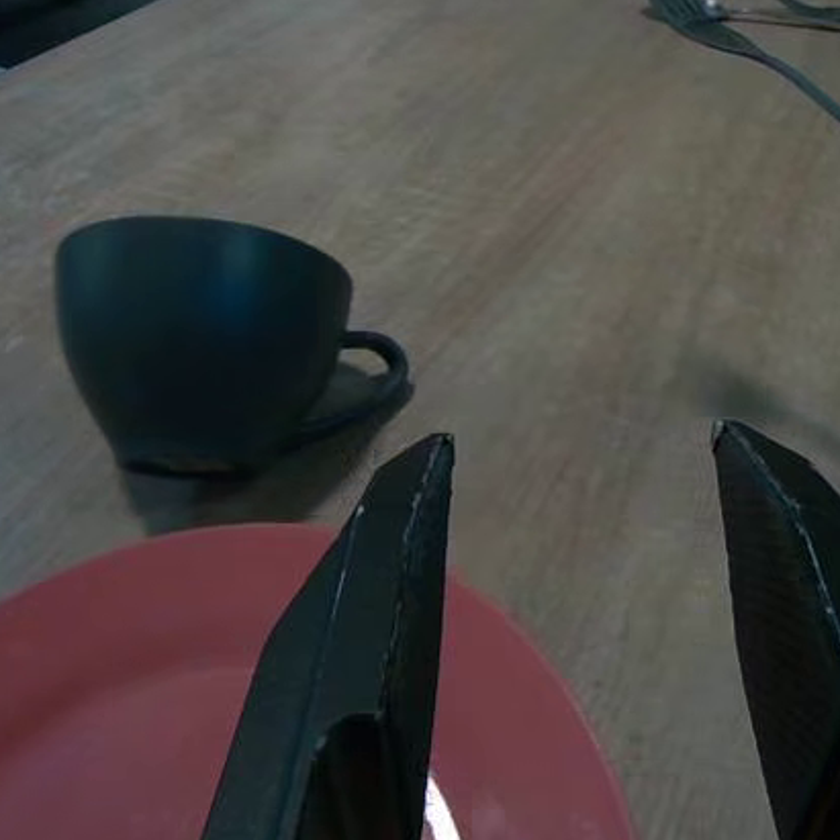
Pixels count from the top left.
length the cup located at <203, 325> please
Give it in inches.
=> approx. 4.3 in
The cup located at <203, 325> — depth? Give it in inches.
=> approx. 9.2 in
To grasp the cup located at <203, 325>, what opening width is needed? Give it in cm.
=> approx. 7.5 cm
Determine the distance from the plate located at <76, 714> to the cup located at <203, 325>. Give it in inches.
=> approx. 4.1 in
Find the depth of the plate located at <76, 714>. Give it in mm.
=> approx. 209 mm
